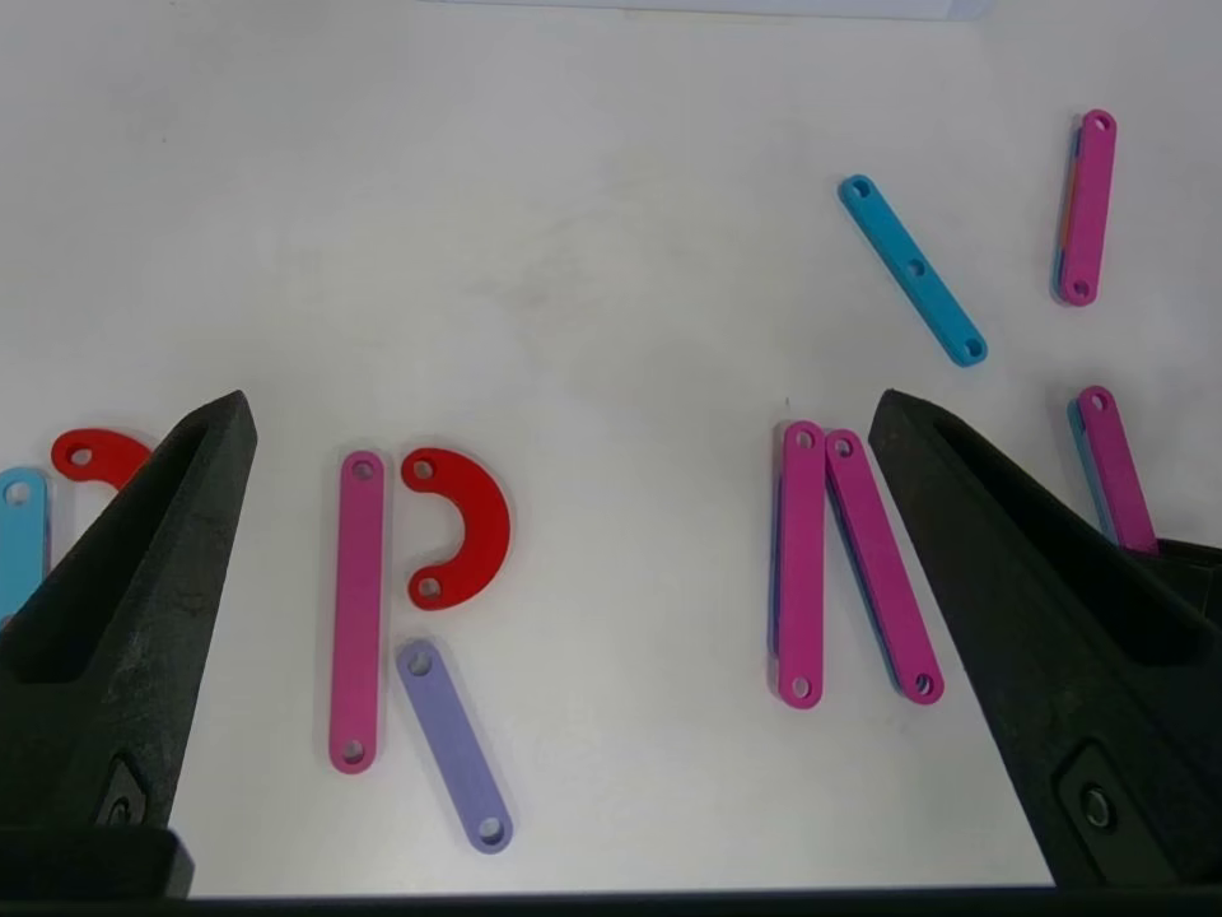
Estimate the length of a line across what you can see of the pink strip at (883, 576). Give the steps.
Real size ≈ 12.8 cm
Endpoints: (833, 432), (927, 703)
Apparent size = √((927 - 833)² + (703 - 432)²) = 287 px
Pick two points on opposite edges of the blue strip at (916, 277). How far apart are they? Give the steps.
Real size ≈ 11.9 cm
Endpoints: (847, 178), (976, 362)
Apparent size = √((976 - 847)² + (362 - 178)²) = 225 px
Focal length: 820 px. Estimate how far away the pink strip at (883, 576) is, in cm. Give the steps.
Distance from the camera = focal length · real size / apparent size = 820 · 12.8 / 287 = 36.6 cm
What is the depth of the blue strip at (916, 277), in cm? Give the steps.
Distance from the camera = focal length · real size / apparent size = 820 · 11.9 / 225 = 43.4 cm
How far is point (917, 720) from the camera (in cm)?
37.1
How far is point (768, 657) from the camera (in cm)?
36.6
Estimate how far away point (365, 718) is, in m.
0.323
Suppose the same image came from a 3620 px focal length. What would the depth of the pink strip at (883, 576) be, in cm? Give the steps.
Distance from the camera = focal length · real size / apparent size = 3620 · 12.8 / 287 = 161.4 cm
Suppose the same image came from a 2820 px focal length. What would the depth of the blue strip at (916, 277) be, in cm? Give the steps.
Distance from the camera = focal length · real size / apparent size = 2820 · 11.9 / 225 = 149.1 cm
